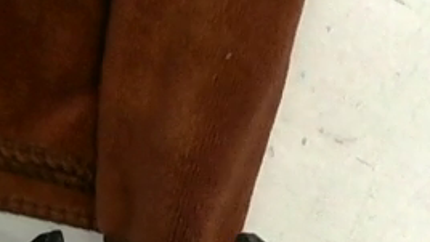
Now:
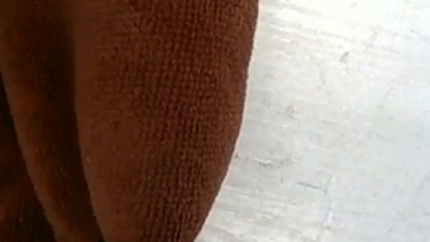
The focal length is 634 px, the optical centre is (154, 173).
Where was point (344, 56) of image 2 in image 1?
[396, 76]
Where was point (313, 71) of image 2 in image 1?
[377, 82]
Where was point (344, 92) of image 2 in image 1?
[393, 100]
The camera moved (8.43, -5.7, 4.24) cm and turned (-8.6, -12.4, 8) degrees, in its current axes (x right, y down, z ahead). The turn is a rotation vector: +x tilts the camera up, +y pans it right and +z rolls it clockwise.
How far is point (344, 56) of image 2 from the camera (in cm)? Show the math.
Match in image 1: (396, 76)
Lens distortion: small
Without the rotation = (396, 76) rotated by (8.6, 12.4, -8) degrees = (558, -92)
Disparity in x = 558 - 344 = 214 px
Pixels from centre = 558 - 154 = 404 px
Depth = (focal length * move right - pixels from centre * move ahead) / disparity = (634 * 8.43 - 404 * 4.24) / 214 = (5344.62 - 1712.96) / 214 = 3631.66 / 214 = 17.0 cm
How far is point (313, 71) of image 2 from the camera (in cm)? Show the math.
Match in image 1: (377, 82)
Lens distortion: small
Without the rotation = (377, 82) rotated by (8.6, 12.4, -8) degrees = (535, -80)
Disparity in x = 535 - 313 = 222 px
Pixels from centre = 535 - 154 = 381 px
Depth = (focal length * move right - pixels from centre * move ahead) / disparity = (634 * 8.43 - 381 * 4.24) / 222 = (5344.62 - 1615.44) / 222 = 3729.18 / 222 = 16.8 cm
